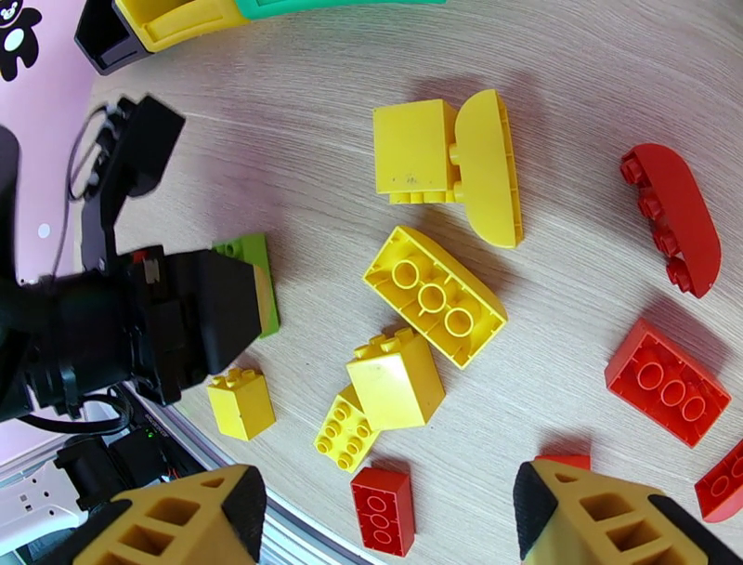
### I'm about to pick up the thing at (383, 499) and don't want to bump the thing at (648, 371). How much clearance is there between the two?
around 131 mm

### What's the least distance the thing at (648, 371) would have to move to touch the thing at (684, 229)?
around 20 mm

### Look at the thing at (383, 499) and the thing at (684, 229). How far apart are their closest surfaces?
around 179 mm

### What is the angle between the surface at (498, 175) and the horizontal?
around 1 degree

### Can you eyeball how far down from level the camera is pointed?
around 60 degrees

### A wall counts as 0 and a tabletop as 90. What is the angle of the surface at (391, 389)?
around 89 degrees

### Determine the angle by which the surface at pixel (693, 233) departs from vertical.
around 89 degrees

